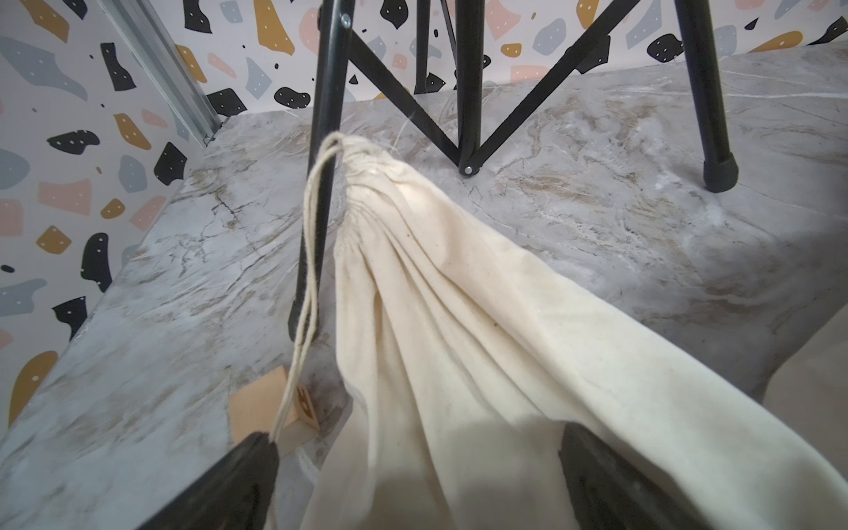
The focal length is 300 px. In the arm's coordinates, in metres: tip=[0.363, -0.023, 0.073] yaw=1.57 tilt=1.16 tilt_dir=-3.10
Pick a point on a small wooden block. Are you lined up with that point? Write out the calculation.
Small wooden block: pixel (254, 403)
Going straight down, the gripper lands at: (432, 475)
Error right in the image: about -0.086 m
Error up in the image: about 0.026 m
Image right, in the arm's axes = (cos(yaw), sin(yaw)) = (cos(1.57), sin(1.57)) = (0.001, 1.000)
Image up, in the arm's axes = (-sin(yaw), cos(yaw)) = (-1.000, 0.001)
Move = error right * image right + error up * image up = -0.086 * (0.001, 1.000) + 0.026 * (-1.000, 0.001) = (-0.026, -0.086) m
Goal = tip + move = (0.363, -0.023) + (-0.026, -0.086) = (0.337, -0.109) m
Length of the move = sqrt((-0.026)^2 + (-0.086)^2) = 0.090 m
Lined up (within 0.02 m)? 0.090 >= 0.02, so no
